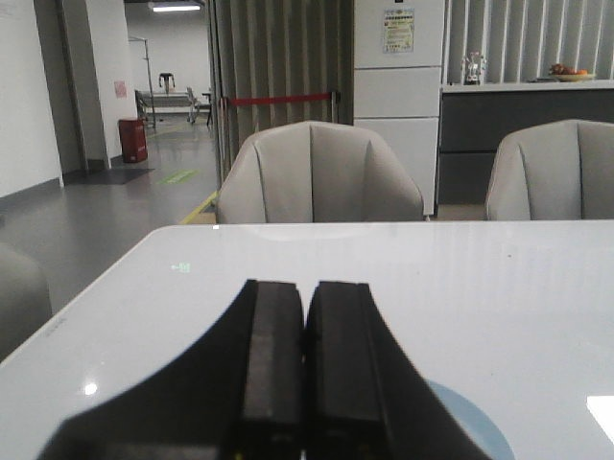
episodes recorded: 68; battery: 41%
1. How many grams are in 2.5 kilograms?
There are 2,500 grams in 2.5 kilograms.
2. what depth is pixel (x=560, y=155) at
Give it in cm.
107.4 centimetres
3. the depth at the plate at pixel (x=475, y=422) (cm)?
36.5 centimetres
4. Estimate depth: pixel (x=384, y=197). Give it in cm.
112.5 centimetres
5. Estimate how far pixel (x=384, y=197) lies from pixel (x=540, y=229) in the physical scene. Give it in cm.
36.8 centimetres
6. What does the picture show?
A dark gripper is over a white table with padded light chairs around it, with cabinets and a hallway behind.
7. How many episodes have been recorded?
68 episodes
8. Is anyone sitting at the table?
No, nobody is sitting there.
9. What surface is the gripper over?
A white table
